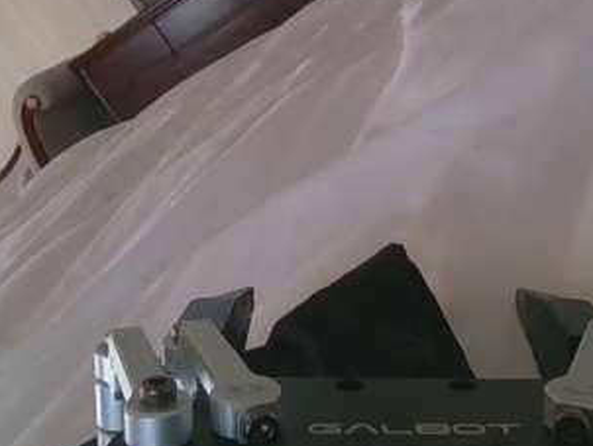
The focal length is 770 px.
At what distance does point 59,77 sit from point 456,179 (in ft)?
9.595

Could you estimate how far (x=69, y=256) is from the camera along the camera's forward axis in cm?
61.2

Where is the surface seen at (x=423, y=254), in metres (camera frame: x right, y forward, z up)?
(0.042, 0.253, -0.010)

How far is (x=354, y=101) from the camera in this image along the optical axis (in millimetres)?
508

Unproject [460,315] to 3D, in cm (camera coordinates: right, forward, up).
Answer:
(4.6, 21.7, -2.6)

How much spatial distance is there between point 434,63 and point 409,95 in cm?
2.9

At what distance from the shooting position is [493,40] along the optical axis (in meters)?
0.402

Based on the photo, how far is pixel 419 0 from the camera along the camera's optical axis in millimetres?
686

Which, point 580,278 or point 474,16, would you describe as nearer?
point 580,278

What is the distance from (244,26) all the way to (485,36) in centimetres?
259.4

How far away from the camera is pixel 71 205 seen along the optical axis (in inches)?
31.90

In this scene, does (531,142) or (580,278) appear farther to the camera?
(531,142)

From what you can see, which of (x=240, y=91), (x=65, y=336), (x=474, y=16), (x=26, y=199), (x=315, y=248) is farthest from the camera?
(x=26, y=199)

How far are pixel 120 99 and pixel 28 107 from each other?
366 millimetres

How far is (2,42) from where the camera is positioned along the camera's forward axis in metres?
3.483

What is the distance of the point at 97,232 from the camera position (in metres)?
0.632

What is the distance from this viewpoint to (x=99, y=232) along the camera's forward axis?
61.3cm
